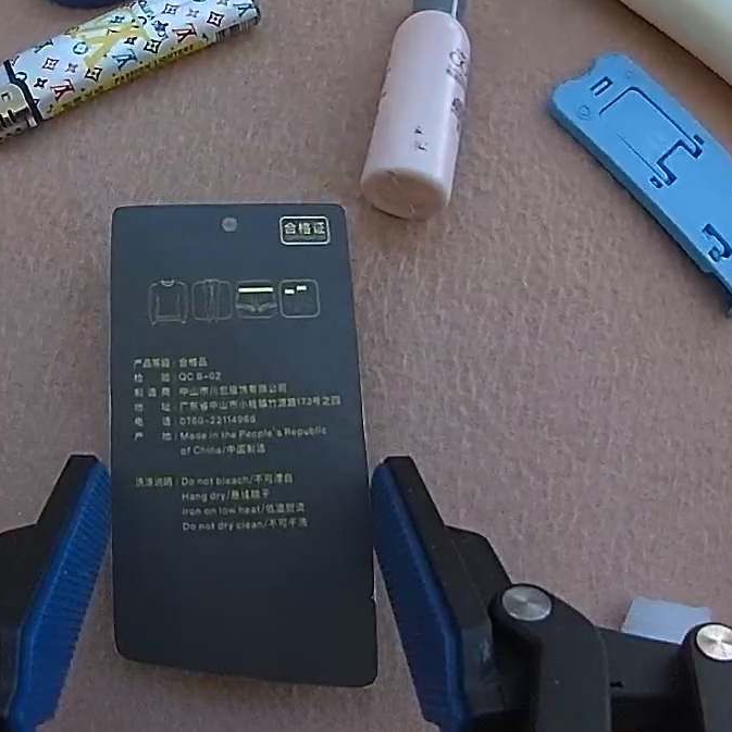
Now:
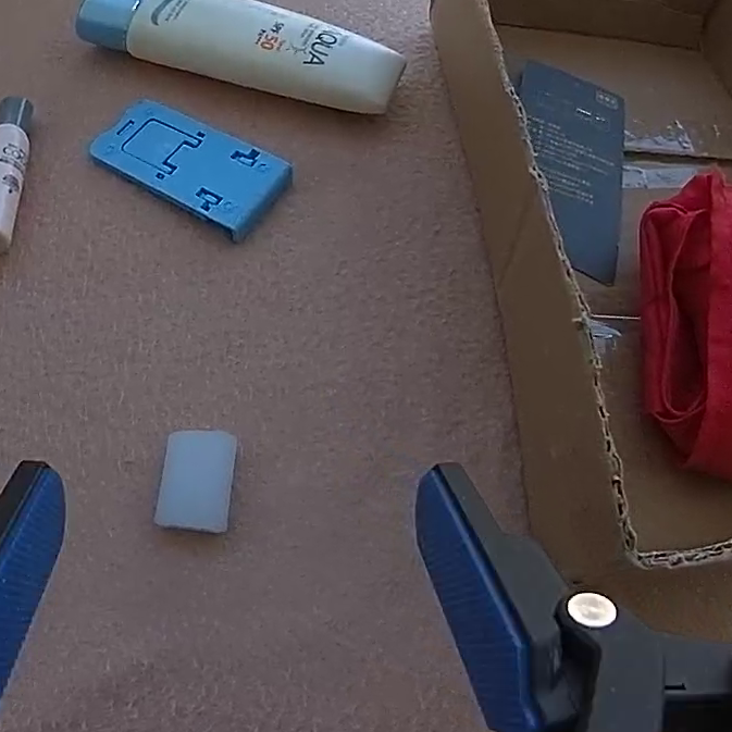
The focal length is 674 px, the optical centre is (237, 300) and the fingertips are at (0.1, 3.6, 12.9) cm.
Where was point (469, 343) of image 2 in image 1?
out of view
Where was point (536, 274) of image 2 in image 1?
out of view
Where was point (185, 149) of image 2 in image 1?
[682, 154]
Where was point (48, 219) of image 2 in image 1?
[488, 186]
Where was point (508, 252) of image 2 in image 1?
out of view
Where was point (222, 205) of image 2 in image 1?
out of view
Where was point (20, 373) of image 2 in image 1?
[429, 437]
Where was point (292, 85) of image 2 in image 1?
out of view
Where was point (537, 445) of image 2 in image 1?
out of view
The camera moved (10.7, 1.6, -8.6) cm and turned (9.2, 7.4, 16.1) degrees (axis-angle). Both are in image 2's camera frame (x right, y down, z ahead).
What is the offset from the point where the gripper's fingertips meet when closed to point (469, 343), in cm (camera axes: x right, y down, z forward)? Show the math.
In image 1: out of view, so can't triangulate
Depth by eye ≈ 21.6 cm
Right of the camera ≈ 7.8 cm
Down from the camera ≈ 1.4 cm
Offset = (right, down, depth) - fingertips = (7.8, 1.4, 21.6) - (0.1, 3.6, 12.9) = (7.7, -2.2, 8.7) cm
If I closed now, would that point be between the fingertips? no
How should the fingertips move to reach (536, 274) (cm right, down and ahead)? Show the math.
In image 1: out of view, so can't triangulate
Depth by eye ≈ 17.4 cm
Right of the camera ≈ 8.3 cm
Down from the camera ≈ -0.7 cm
Offset = (right, down, depth) - fingertips = (8.3, -0.7, 17.4) - (0.1, 3.6, 12.9) = (8.2, -4.3, 4.5) cm
If I closed now, would that point be between the fingertips? no
